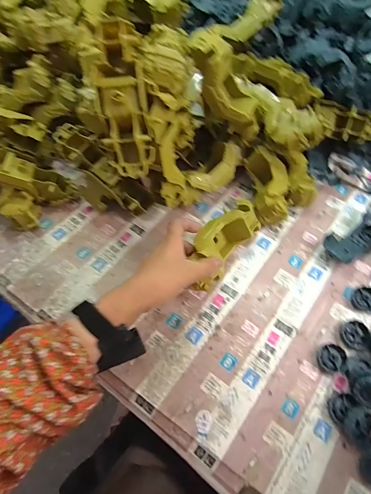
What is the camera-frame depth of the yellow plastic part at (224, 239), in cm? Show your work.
Opposite edges: (253, 208), (192, 286)
Real size parallel to the image plane ≈ 15.1 cm
Size in pixels = √((253 − 192)² + (286 − 208)²) = 99 px
Focal length ≈ 300 px
Distance from the camera = focal length × real size / size in pixels = 300 × 15.1 / 99 = 45.8 cm
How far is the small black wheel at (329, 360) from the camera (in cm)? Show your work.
Opposite edges: (316, 358), (347, 358)
Real size parallel to the image plane ≈ 4.2 cm
Size in pixels = 347 − 316 = 31 px
Distance from the camera = focal length × real size / size in pixels = 300 × 4.2 / 31 = 40.6 cm
